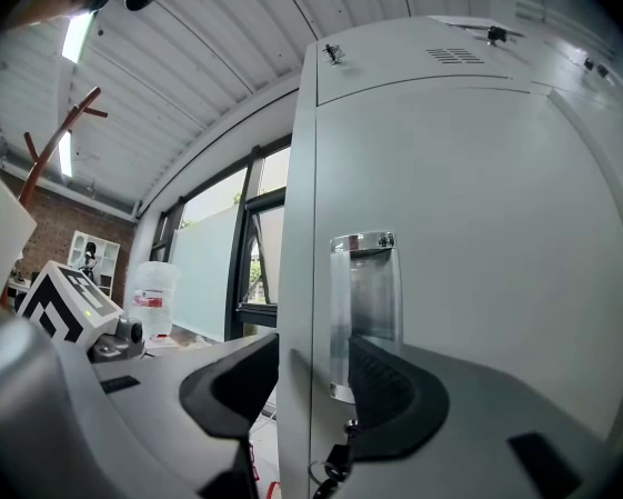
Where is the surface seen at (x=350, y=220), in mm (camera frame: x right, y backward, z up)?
(27, -112, 20)

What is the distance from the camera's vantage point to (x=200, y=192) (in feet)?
6.598

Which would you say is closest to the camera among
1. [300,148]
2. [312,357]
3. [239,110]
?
[312,357]

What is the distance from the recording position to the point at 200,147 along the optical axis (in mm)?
1493

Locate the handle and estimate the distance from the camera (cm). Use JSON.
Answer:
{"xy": [362, 305], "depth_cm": 10.3}

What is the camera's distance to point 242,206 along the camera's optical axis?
1.265m

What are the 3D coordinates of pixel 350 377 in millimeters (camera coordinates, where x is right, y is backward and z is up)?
(24, -86, -78)

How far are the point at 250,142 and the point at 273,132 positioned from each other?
0.272m

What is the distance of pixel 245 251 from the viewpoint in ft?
3.941

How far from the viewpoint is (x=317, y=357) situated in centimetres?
9.7

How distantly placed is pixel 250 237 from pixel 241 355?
4.185 ft

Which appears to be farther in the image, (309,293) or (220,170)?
(220,170)

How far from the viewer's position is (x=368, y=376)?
0.070 meters

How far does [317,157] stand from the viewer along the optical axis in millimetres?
144

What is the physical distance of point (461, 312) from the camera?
7.8 centimetres

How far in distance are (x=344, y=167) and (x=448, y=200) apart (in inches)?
3.13

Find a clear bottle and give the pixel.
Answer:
[153,296]

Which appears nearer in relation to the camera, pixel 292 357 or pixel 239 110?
pixel 292 357

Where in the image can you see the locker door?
[485, 249]

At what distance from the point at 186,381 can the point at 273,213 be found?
1322mm
